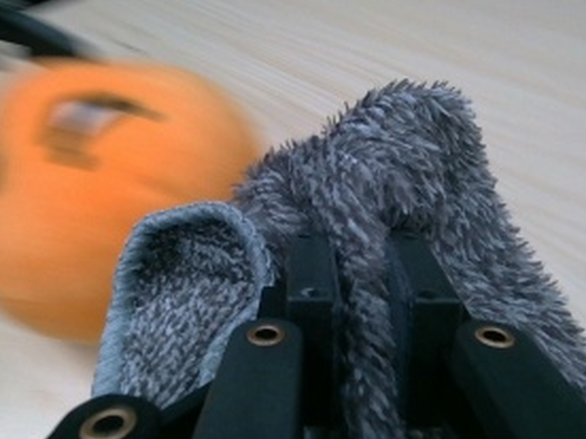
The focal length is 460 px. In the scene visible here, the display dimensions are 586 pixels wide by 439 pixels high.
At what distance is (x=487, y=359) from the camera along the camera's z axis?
6.2 centimetres

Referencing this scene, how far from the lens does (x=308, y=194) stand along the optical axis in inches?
3.91

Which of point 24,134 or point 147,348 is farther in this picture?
point 24,134

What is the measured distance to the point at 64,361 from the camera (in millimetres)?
207

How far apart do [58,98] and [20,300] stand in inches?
2.86

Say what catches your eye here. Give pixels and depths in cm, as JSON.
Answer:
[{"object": "grey fuzzy cloth", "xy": [410, 153], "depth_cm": 10.0}]

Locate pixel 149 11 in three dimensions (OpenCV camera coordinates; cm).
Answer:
(-15.3, -22.3, 50.0)

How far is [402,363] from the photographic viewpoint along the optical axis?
0.076 m

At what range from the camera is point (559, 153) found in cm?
26.2

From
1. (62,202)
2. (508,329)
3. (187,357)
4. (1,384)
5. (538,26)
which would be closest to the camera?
(508,329)

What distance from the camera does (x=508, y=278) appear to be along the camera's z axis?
0.105 m

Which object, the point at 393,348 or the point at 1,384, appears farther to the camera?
the point at 1,384

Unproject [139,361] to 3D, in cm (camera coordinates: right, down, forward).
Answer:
(-3.2, 3.0, 9.7)

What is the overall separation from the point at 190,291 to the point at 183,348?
1.3cm

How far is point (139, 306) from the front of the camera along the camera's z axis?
0.106m

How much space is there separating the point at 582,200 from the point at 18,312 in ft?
0.859

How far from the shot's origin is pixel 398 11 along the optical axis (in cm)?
42.3

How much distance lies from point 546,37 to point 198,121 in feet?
1.055
